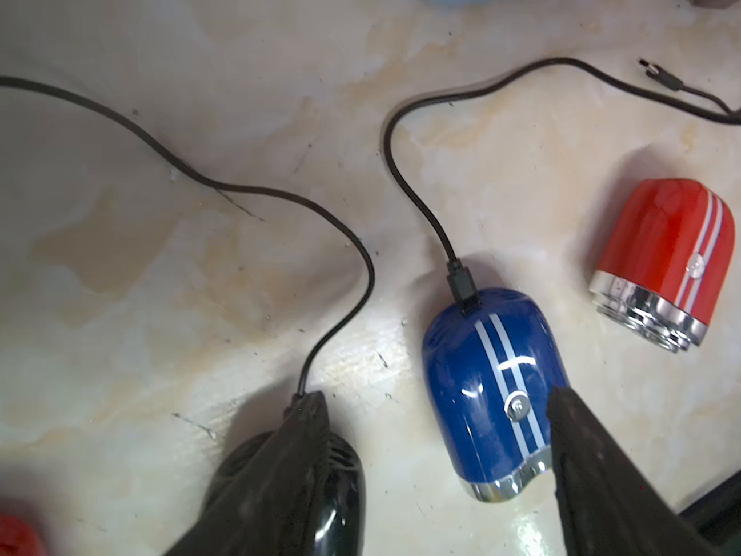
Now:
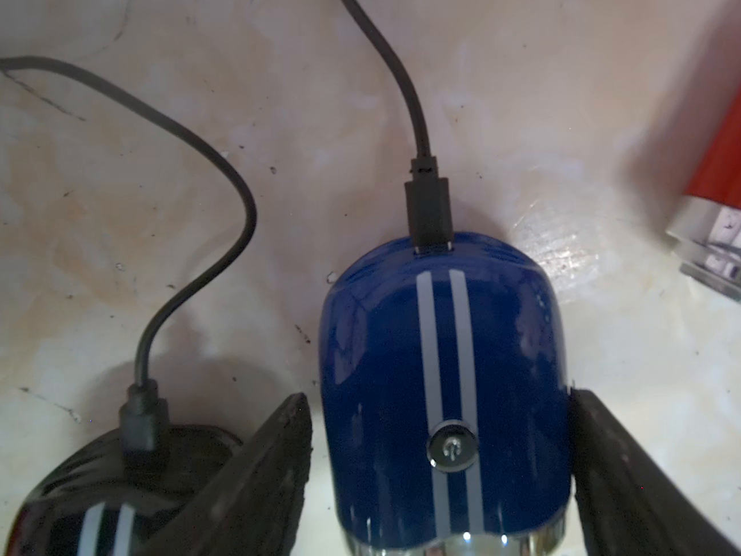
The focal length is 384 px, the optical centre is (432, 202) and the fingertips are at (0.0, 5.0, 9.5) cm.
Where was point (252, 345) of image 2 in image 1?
[348, 370]
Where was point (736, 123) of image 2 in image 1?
[619, 234]
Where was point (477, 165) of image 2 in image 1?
[493, 251]
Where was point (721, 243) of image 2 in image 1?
[616, 295]
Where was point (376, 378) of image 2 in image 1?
[467, 375]
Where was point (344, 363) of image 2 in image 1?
[443, 369]
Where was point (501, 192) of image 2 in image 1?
[505, 267]
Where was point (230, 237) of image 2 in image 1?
[347, 295]
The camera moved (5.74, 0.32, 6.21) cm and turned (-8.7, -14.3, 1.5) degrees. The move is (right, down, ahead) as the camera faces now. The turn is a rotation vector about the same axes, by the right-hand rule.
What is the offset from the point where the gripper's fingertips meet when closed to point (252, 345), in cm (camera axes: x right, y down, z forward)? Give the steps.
In image 1: (348, 370)
Lens distortion: small
Corrected for the turn = (348, 370) rotated by (8.7, 14.3, -1.5) degrees = (450, 302)
Disparity in x = 450 - 252 = 198 px
Pixels from centre = 450 - 432 = 18 px
Depth = (focal length * move right - pixels from centre * move ahead) / disparity = (384 * 5.74 - 18 * 6.21) / 198 = (2204.16 - 111.78) / 198 = 2092.38 / 198 = 10.6 cm
Right of the camera: about -5.0 cm
Down from the camera: about 3.7 cm
From the fingertips = (right, down, depth) - fingertips = (-5.0, 3.7, 10.6) - (0.0, 5.0, 9.5) = (-5.0, -1.3, 1.1) cm
Between the fingers? no
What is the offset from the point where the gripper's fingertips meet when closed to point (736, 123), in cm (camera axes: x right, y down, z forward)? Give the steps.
In image 1: (619, 234)
Lens distortion: small, but non-square pixels can throw off triangulation
Estimated depth: about 8.8 cm
Right of the camera = (x - centre x) * depth / focal length = (736 - 432) * 8.8 / 384 = 7.0 cm
Down from the camera = (y - centre y) * depth / focal length = (123 - 202) * 8.8 / 384 = -1.8 cm
From the fingertips = (right, down, depth) - fingertips = (7.0, -1.8, 8.8) - (0.0, 5.0, 9.5) = (7.0, -6.8, -0.7) cm
Between the fingers? no
